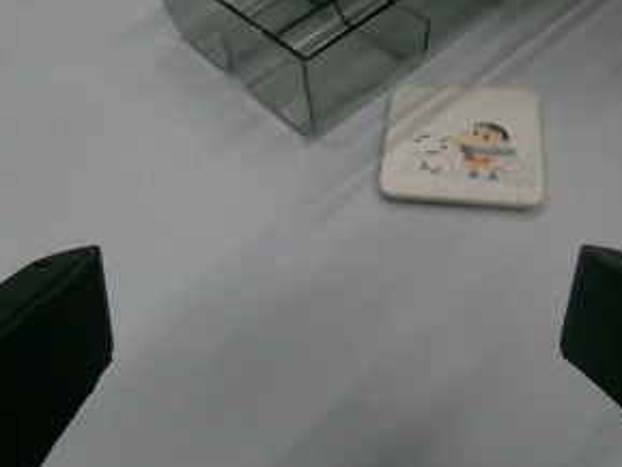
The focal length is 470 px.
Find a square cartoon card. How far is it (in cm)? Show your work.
Location: (463, 136)
Edges: (387, 145), (542, 149)
Size in the image = √((542 − 387)² + (149 − 145)²) = 155 px
Actual size ≈ 5.7 cm
Depth = focal length × actual size / size in the image = 470 × 5.7 / 155 = 17.3 cm
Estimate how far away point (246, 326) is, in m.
0.16
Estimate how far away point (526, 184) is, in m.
0.17
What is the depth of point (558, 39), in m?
0.21
